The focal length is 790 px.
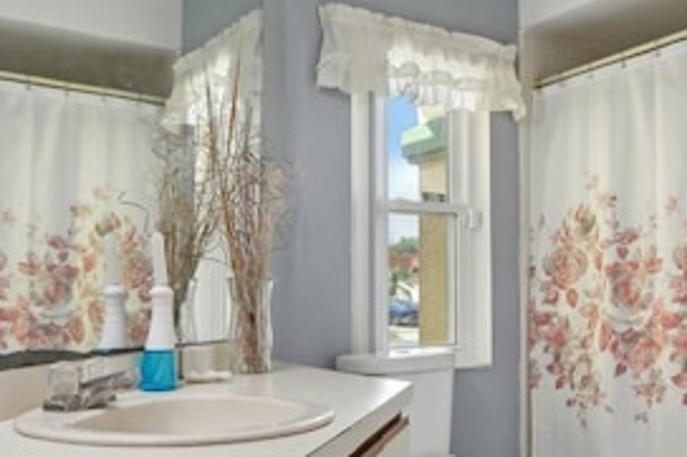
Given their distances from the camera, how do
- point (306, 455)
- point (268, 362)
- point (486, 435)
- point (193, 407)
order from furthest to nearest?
point (486, 435)
point (268, 362)
point (193, 407)
point (306, 455)

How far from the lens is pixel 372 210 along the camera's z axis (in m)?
2.76

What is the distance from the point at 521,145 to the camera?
3062mm

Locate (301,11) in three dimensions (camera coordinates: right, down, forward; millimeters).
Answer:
(-125, -702, 2660)

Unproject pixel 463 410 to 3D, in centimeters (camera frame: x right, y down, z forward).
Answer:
(46, 69, 290)

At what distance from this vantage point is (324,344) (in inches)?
103

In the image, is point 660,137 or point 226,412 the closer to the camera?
point 226,412

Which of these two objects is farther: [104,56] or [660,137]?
[660,137]

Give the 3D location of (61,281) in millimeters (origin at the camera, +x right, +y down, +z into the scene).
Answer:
(-514, 102, 1511)

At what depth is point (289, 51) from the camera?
261 centimetres

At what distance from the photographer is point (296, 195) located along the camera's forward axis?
2569 mm

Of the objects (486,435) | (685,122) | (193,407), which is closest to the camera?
(193,407)

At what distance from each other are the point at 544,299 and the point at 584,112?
2.31ft

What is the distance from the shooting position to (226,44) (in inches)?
83.4

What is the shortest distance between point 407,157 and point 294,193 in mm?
549

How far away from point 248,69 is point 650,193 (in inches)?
53.4

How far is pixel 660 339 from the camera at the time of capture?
8.14ft

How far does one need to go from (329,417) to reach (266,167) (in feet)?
3.71

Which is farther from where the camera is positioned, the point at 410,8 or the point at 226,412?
the point at 410,8

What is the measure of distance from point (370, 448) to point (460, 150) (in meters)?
1.77

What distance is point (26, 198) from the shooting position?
4.70ft

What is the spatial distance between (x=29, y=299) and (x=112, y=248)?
25 cm

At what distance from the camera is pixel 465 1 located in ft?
9.81
